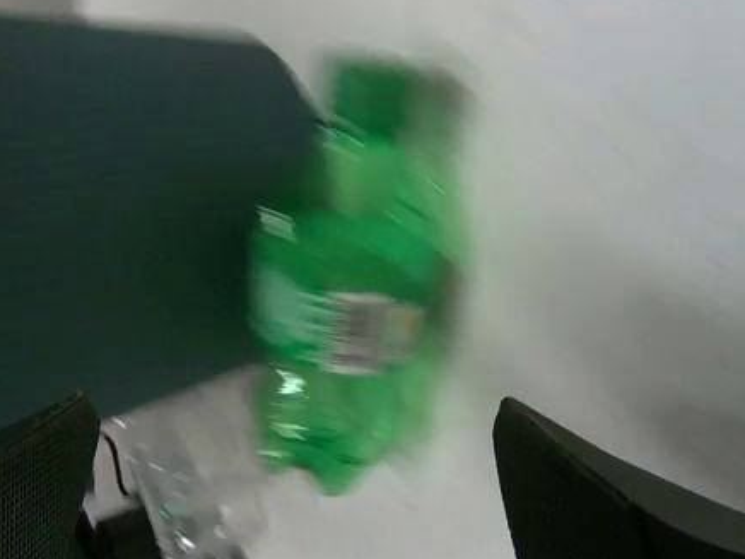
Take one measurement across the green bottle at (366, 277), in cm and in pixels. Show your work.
Real size ≈ 7.2 cm
Edge pixels: (254, 272), (450, 281)
Apparent size = √((450 - 254)² + (281 - 272)²) = 196 px
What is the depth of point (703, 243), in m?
0.165
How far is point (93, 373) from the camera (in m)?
0.248
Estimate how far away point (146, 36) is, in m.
0.273
